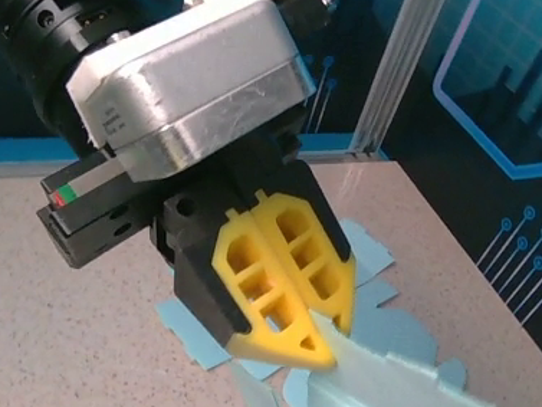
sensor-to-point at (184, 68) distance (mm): 120
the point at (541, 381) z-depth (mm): 660
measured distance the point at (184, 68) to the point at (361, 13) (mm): 795
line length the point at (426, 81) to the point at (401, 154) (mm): 130
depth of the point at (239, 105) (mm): 124
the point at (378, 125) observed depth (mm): 990
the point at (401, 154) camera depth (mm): 956
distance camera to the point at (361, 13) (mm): 856
